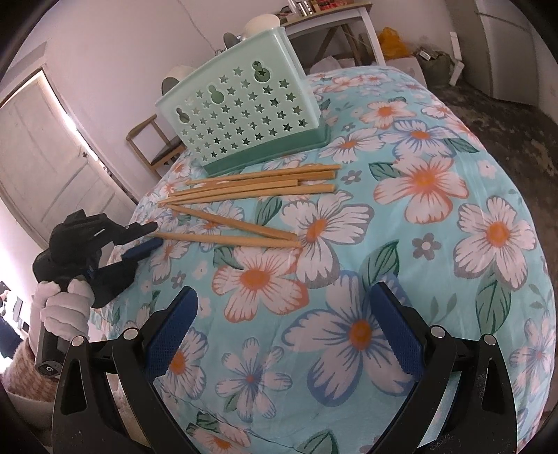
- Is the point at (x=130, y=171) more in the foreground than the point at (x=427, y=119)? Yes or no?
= no
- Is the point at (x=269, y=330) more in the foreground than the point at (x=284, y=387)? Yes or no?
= no
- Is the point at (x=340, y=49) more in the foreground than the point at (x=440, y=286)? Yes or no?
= no
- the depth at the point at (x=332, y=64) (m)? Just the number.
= 1.088
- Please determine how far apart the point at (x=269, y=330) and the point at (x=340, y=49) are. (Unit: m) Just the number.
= 2.126
